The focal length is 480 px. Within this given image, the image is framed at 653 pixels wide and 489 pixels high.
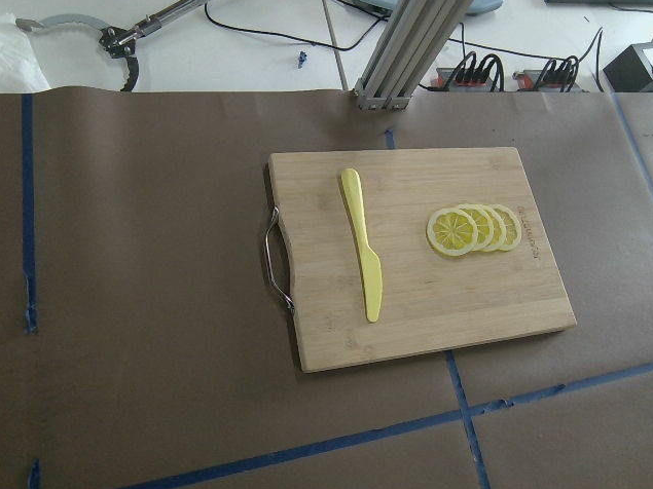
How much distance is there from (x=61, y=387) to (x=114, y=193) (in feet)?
0.627

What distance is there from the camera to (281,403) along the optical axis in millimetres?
456

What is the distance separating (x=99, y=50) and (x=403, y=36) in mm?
422

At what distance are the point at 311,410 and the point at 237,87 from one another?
0.466m

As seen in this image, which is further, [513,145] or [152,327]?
[513,145]

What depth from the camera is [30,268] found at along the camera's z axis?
1.446 feet

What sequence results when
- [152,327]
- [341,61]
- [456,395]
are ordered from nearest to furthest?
[152,327] → [456,395] → [341,61]

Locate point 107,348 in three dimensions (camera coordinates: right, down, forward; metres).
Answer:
(-0.199, 0.095, 0.434)

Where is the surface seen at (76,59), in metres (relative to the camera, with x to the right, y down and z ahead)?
(-0.334, -0.249, 0.641)

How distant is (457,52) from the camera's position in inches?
33.11

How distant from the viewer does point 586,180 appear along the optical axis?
0.665 meters

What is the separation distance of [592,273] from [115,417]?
57.2 cm

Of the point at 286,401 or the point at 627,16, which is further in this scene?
the point at 627,16

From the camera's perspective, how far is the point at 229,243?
499 millimetres

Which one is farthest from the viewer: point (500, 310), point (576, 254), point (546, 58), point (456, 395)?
point (546, 58)

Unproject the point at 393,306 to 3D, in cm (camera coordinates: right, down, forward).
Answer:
(7.1, 6.6, 50.4)

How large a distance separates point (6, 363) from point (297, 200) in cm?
30.7

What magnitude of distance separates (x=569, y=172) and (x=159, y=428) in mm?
601

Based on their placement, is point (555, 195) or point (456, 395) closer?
point (456, 395)

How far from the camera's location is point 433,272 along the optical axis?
532mm

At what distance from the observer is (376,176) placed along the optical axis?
0.557 metres

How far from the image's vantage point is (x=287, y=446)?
444 mm

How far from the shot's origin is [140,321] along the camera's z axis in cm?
45.0
